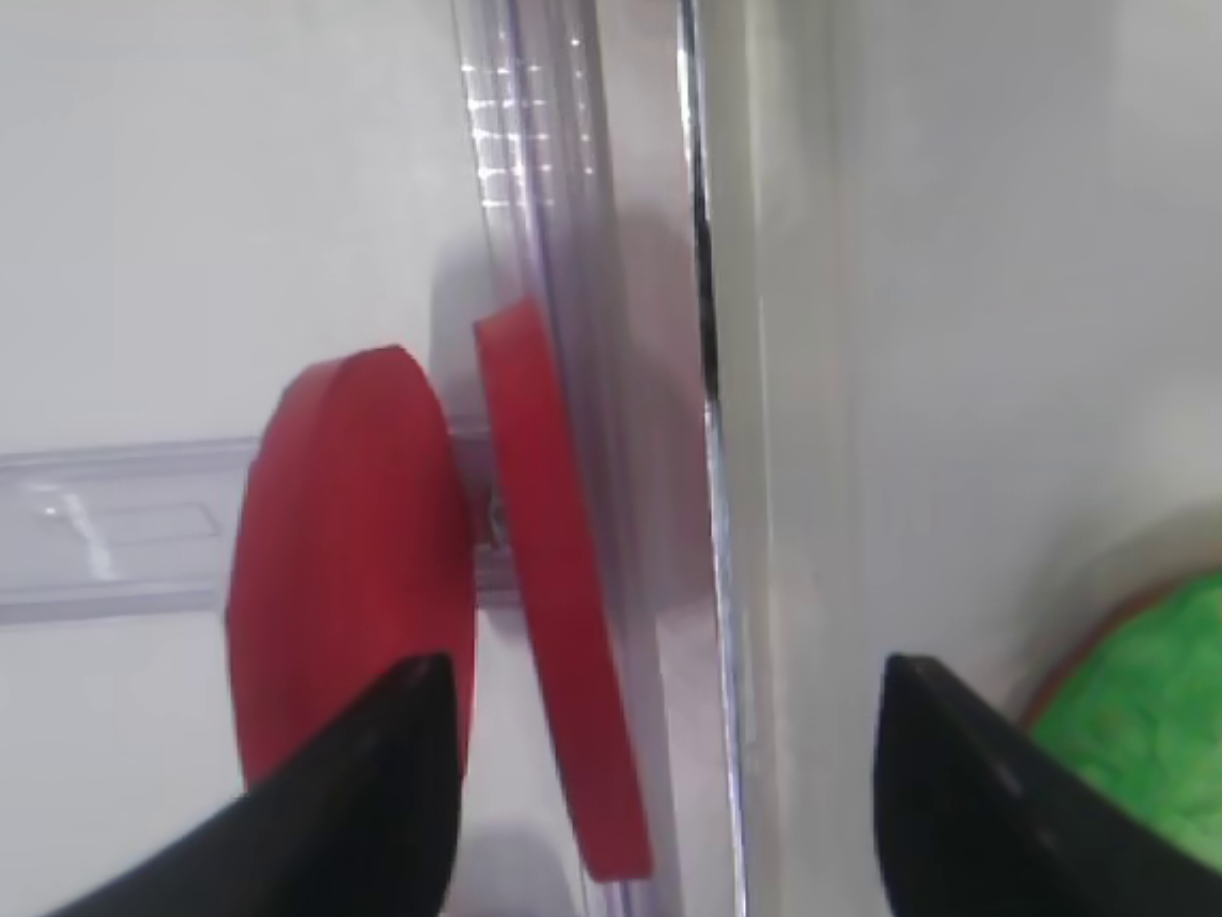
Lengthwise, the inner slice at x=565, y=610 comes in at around 73 millimeters.
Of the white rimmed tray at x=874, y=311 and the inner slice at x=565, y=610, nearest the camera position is the inner slice.
